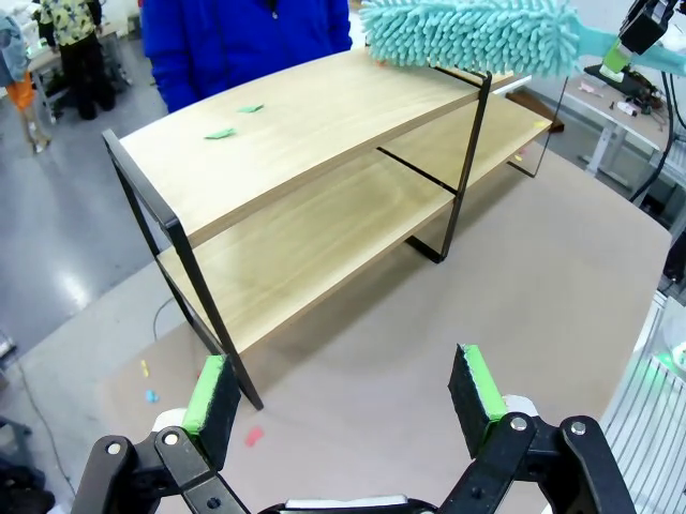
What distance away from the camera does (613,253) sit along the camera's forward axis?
0.713 meters

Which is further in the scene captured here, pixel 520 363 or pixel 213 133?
pixel 520 363

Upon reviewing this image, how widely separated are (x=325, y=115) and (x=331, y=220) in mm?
186

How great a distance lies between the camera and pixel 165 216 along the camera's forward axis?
0.839ft

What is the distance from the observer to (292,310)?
0.443m

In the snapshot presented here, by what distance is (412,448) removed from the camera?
0.485 meters

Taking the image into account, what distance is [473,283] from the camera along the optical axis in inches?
26.24

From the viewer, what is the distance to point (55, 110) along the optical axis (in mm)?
2672

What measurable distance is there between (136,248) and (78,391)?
0.763 m

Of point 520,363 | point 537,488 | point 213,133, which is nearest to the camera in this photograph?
point 213,133

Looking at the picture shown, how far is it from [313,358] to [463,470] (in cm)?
27.5

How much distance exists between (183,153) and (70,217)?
2066 millimetres

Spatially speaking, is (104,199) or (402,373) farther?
(104,199)

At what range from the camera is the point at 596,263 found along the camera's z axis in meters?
0.696

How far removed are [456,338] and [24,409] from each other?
157.9cm

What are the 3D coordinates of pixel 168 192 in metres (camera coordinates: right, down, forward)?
(-0.145, -0.059, 0.299)

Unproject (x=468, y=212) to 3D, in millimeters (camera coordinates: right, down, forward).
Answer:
(264, -105, 782)

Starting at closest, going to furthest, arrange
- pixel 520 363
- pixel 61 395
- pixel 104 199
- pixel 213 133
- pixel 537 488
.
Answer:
1. pixel 213 133
2. pixel 537 488
3. pixel 520 363
4. pixel 61 395
5. pixel 104 199

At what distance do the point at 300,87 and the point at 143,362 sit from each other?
1.561 ft

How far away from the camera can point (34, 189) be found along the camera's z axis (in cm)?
203.2

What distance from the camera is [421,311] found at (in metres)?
0.630

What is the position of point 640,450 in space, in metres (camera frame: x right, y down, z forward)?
(0.610, 0.385, 0.560)

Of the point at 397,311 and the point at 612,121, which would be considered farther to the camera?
the point at 612,121
